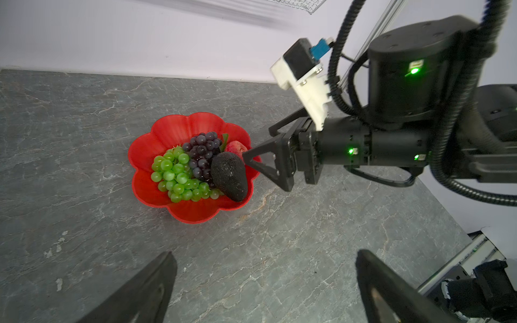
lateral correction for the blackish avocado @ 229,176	Left.
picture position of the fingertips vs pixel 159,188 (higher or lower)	Lower.
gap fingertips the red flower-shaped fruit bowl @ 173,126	39.8 cm.
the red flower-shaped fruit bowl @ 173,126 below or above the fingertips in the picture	Above.
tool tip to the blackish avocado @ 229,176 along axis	21.1 cm.
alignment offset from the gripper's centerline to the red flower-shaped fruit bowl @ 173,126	19.6 cm to the left and 3.5 cm down.
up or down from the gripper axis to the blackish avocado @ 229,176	Down.
